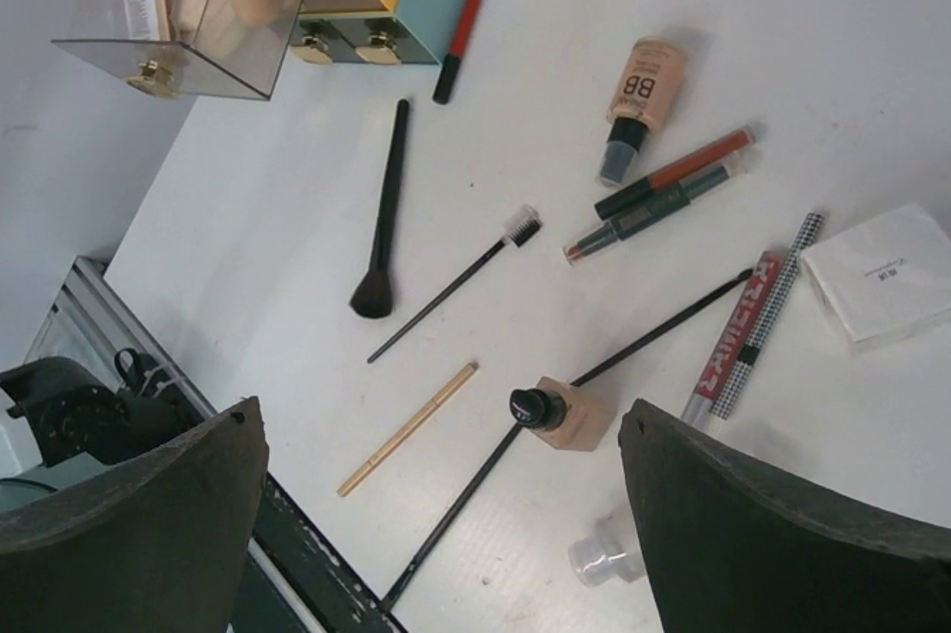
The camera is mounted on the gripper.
If this image is rotated 90 degrees clockwise, would the foundation bottle near 559,414 end up above or below the gripper? below
Coming at the foundation bottle near 559,414 from the side nearest the gripper: is that from the left or right in the image? left
